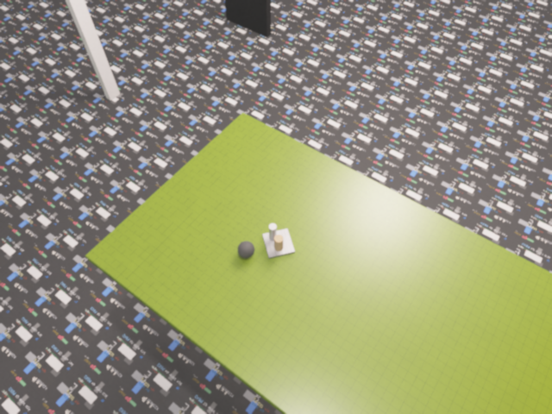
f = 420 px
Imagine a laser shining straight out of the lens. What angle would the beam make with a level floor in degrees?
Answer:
55 degrees.
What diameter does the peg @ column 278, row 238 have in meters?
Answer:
0.022 meters.
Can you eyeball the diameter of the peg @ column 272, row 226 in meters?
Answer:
0.018 meters.
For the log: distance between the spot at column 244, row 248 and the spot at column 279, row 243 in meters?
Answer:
0.087 meters.
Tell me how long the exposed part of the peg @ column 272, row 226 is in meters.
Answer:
0.055 meters.
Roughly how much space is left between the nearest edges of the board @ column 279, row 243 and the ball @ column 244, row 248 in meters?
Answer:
0.031 meters.
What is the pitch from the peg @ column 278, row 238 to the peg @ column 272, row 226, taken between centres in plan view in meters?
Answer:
0.032 meters.
